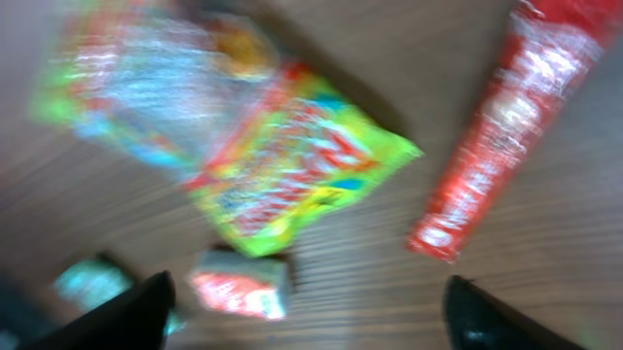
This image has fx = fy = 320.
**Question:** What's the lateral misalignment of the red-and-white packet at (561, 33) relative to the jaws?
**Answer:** Estimate: 4 inches right.

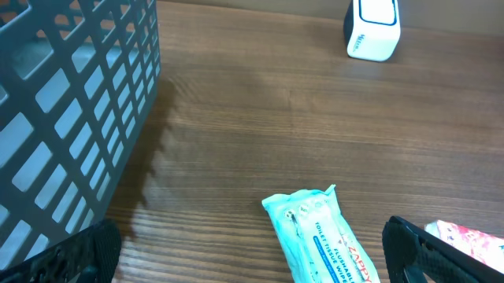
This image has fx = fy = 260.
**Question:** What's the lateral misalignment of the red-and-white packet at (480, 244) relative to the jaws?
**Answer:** Estimate: 9 inches right.

